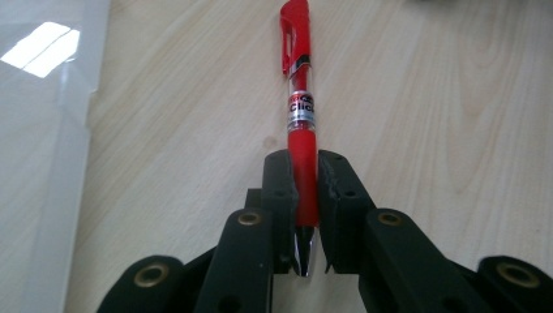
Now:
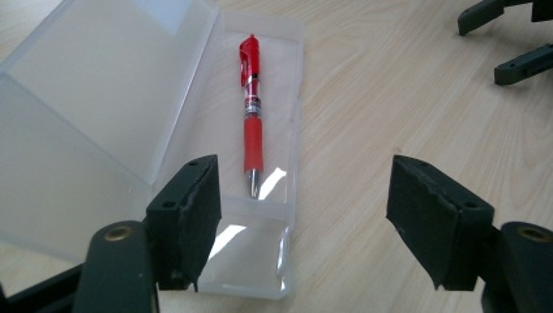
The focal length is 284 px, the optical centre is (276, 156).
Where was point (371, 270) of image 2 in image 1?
out of view
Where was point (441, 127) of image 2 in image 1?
[341, 83]
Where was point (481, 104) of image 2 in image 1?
[399, 34]
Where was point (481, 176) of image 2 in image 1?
[405, 152]
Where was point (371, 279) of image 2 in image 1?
out of view
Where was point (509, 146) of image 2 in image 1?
[442, 91]
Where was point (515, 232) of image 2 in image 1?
on the gripper
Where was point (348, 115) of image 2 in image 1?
[190, 99]
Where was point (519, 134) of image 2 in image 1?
[455, 69]
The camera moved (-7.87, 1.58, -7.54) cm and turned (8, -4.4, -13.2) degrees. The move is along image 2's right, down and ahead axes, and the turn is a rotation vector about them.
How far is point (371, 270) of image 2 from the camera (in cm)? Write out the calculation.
In image 1: out of view, so can't triangulate
Estimated depth ≈ 15.4 cm
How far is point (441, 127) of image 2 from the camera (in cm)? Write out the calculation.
In image 1: (341, 83)
Lens distortion: small
Without the rotation = (341, 83) rotated by (-8, 4.4, 13.2) degrees = (373, 142)
Parallax in x = 373 - 441 = -68 px
Pixels from centre = 373 - 276 = 97 px
Depth = (focal length × move right - pixels from centre × move ahead) / parallax = (284 × (-7.87) - 97 × (-7.54)) / (-68) = (-2235.08 - (-731.38)) / (-68) = -1503.7 / (-68) = 22.1 cm
